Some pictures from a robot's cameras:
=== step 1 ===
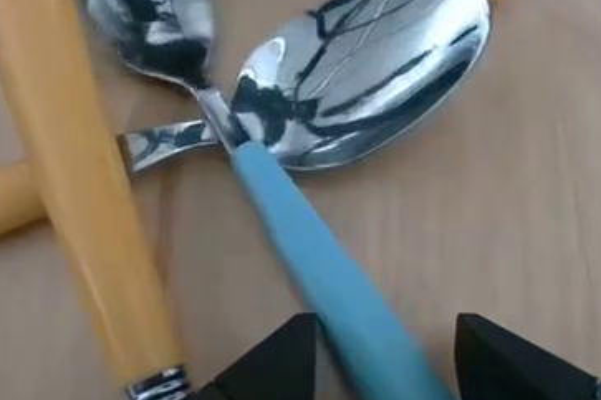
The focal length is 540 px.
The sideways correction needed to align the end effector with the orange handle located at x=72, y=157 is 6 centimetres left.
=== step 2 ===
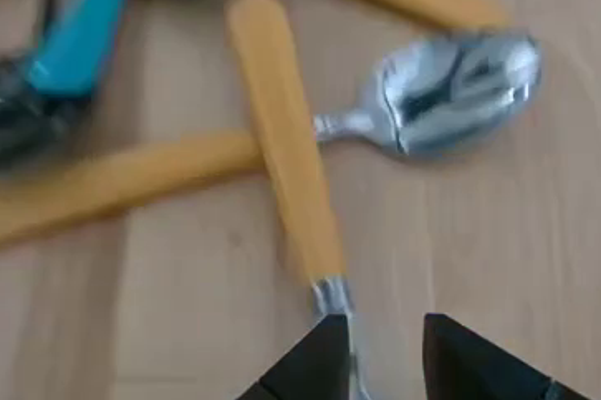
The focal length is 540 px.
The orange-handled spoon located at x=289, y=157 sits 16 centimetres from the camera.
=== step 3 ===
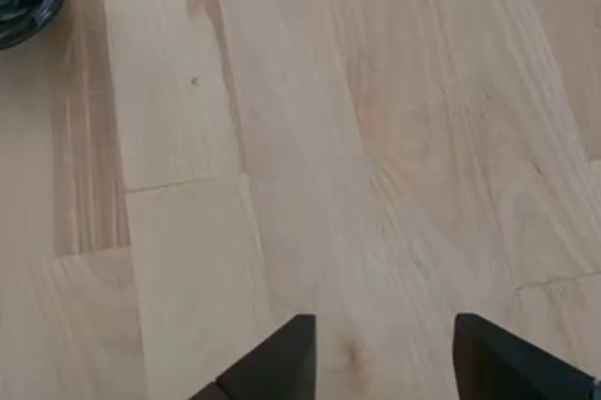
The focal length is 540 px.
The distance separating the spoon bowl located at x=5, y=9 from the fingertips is 19 centimetres.
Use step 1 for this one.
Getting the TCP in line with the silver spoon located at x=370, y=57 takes 0 centimetres left and 5 centimetres up.
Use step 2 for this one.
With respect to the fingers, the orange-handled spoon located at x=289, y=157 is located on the left.
